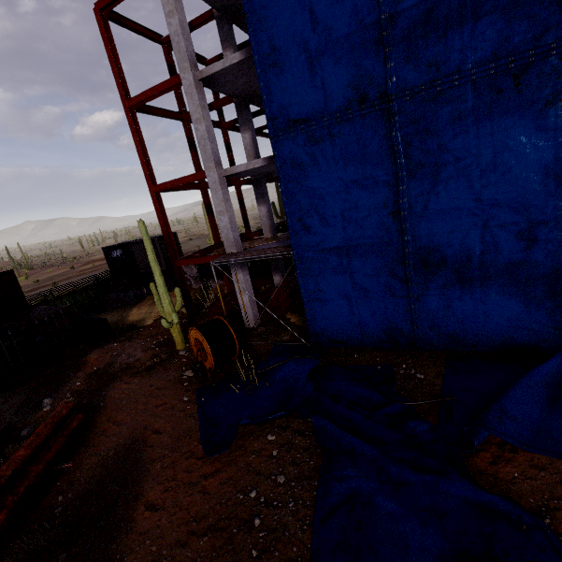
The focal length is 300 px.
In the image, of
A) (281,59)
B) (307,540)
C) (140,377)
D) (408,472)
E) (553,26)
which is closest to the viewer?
(307,540)

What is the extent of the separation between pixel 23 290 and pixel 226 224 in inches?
2935

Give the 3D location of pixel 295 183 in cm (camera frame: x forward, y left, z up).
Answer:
(1031, -53, 338)

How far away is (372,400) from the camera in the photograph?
27.6 feet

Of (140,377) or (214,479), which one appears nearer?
(214,479)

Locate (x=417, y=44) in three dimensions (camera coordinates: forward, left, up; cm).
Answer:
(773, -361, 625)

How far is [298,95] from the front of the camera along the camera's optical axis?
935 cm

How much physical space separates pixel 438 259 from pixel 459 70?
5049mm

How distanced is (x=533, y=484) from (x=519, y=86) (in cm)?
882

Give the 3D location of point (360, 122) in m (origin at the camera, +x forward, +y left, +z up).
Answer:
(8.87, -2.39, 4.78)

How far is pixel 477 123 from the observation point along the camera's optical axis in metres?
7.74

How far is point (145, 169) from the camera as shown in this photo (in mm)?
15230

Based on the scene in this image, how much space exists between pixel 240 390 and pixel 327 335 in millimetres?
3860

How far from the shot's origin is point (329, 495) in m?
6.13

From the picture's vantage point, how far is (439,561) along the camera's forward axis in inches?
185

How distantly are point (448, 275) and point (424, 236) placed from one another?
1453 mm

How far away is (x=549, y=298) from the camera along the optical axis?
8333 millimetres

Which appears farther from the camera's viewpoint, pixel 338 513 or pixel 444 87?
pixel 444 87

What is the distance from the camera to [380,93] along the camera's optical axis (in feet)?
27.6

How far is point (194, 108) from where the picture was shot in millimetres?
12870

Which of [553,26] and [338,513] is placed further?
[553,26]

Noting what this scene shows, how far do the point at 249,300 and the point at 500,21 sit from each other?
12841mm

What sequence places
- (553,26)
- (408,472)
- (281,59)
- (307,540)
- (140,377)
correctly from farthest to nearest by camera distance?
(140,377) > (281,59) > (553,26) > (408,472) > (307,540)
